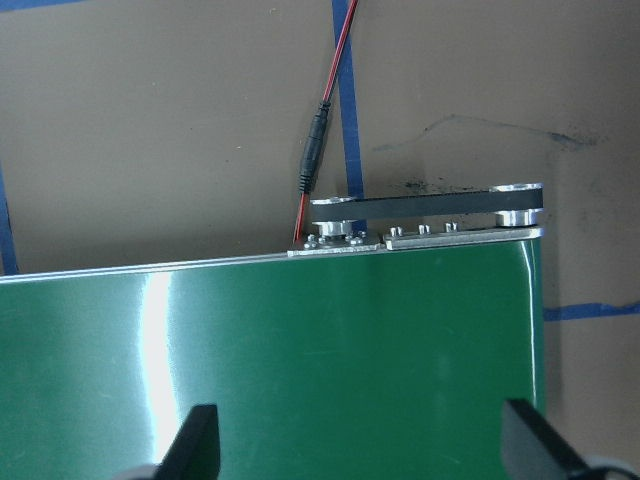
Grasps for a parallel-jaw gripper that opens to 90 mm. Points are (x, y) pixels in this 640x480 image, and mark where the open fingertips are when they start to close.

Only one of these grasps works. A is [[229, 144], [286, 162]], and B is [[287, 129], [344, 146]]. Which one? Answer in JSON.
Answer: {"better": "B", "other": "misses"}

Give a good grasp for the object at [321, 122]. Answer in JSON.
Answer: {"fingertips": [[286, 152], [335, 165]]}

